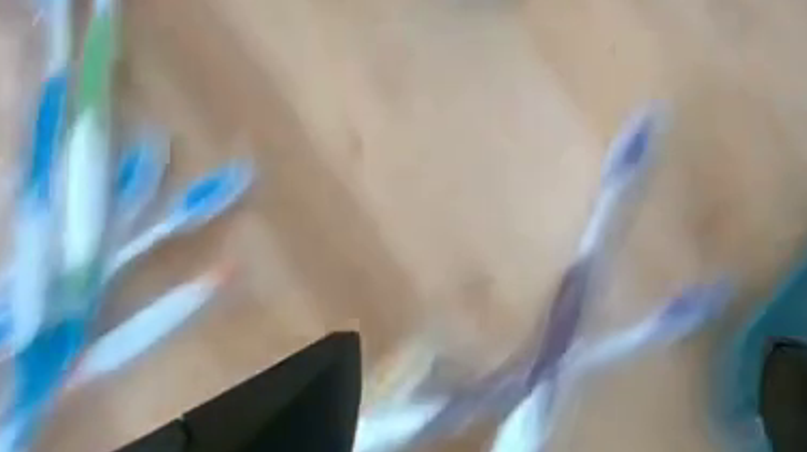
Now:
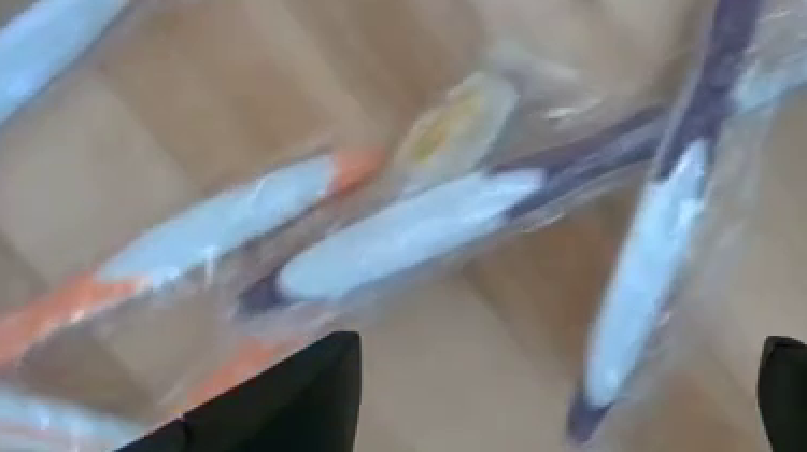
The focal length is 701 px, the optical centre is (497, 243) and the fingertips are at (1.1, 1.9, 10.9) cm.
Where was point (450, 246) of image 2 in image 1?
[394, 444]
